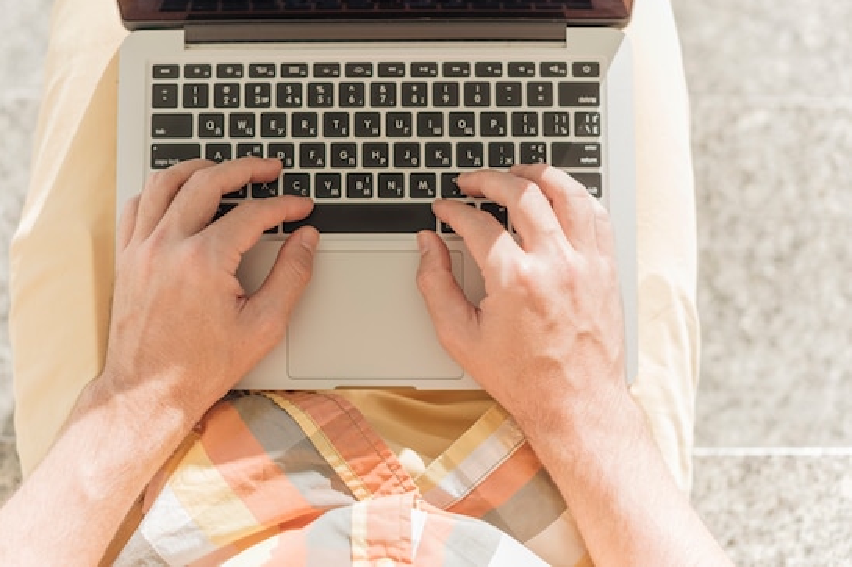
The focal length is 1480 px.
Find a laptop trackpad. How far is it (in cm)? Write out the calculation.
Position in the image: (366, 320)
Edges: (293, 317), (430, 322)
Size in pixels = sqrt((430 - 293)**2 + (322 - 317)**2) = 137 px
Real size ~ 8.4 cm
Distance = focal length * real size / size in pixels = 1480 * 8.4 / 137 = 90.7 cm
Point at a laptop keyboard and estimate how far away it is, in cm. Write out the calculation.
Position in the image: (380, 130)
Edges: (152, 130), (599, 130)
Size in pixels = 599 - 152 = 447 px
Real size ~ 27.3 cm
Distance = focal length * real size / size in pixels = 1480 * 27.3 / 447 = 90.4 cm
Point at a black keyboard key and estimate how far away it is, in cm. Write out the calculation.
Position in the image: (368, 219)
Edges: (285, 224), (435, 219)
Size in pixels = sqrt((435 - 285)**2 + (224 - 219)**2) = 150 px
Real size ~ 9.1 cm
Distance = focal length * real size / size in pixels = 1480 * 9.1 / 150 = 89.8 cm
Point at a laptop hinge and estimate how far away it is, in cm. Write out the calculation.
Position in the image: (374, 32)
Edges: (186, 32), (565, 28)
Size in pixels = sqrt((565 - 186)**2 + (32 - 28)**2) = 379 px
Real size ~ 23.4 cm
Distance = focal length * real size / size in pixels = 1480 * 23.4 / 379 = 91.4 cm
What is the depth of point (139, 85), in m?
0.909
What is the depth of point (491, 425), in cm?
90.0
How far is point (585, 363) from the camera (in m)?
0.885
